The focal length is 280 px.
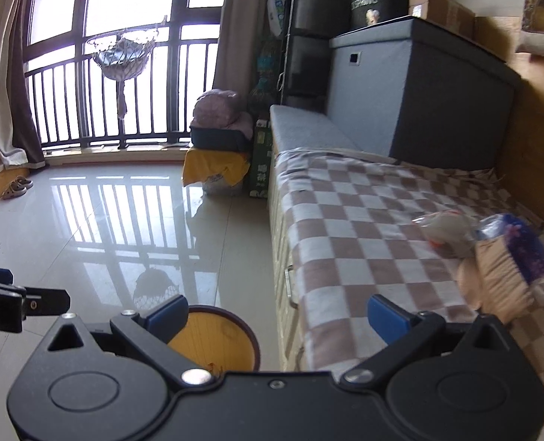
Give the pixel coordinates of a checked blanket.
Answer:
(368, 231)

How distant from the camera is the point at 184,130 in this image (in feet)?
6.409

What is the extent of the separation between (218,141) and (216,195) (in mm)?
337

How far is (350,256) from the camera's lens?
0.298 meters

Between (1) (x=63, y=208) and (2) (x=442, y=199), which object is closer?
(2) (x=442, y=199)

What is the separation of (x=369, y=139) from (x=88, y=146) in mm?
2253

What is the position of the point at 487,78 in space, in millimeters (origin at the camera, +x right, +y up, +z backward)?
(503, 345, -444)

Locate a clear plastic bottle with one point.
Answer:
[448, 231]

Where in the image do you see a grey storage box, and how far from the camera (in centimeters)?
(416, 93), 48.6 centimeters

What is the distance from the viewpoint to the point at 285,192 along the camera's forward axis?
43.4 centimetres

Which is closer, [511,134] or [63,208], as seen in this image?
[511,134]

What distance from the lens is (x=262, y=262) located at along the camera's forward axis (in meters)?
1.118

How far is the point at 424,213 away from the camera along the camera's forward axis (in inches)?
16.34

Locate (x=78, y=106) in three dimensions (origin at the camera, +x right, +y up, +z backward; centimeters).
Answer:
(-158.0, 93.6, -171.7)

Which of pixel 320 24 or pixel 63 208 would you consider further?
pixel 63 208

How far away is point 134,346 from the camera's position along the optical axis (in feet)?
0.217

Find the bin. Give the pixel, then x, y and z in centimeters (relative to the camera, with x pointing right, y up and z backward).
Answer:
(218,337), at (-12.7, -27.4, -60.5)

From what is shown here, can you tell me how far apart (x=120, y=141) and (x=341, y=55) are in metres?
1.785

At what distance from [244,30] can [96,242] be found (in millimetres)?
1465

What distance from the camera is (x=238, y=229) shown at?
1.305m

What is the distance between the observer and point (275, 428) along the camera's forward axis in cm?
4.1
